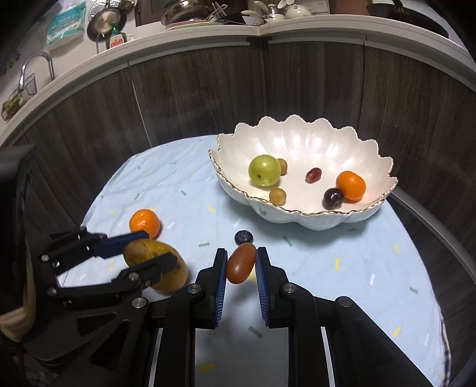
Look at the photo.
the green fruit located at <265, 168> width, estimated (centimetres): 5
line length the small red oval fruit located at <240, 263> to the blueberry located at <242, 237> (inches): 4
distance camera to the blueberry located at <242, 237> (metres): 0.21
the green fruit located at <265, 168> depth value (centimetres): 25
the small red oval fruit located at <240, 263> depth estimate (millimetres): 108
